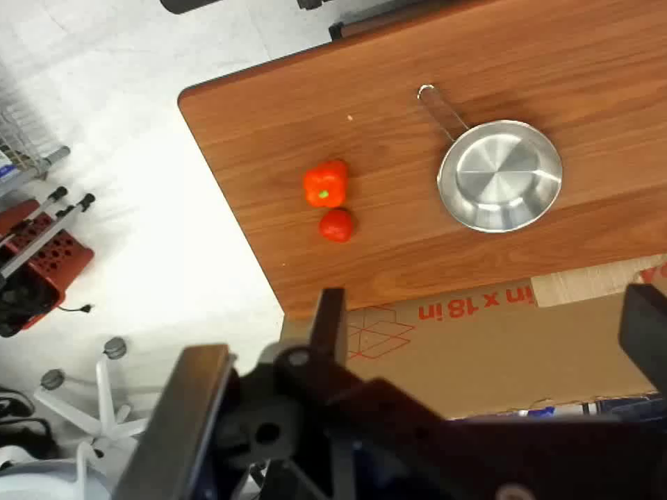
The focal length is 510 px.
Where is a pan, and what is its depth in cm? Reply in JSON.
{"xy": [499, 175], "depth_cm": 58.6}
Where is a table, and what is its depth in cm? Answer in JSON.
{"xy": [631, 104], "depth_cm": 53.8}
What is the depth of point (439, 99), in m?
0.551
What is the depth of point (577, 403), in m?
0.557
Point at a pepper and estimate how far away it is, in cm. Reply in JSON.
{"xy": [316, 184], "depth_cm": 55.1}
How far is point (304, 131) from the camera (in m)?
0.584
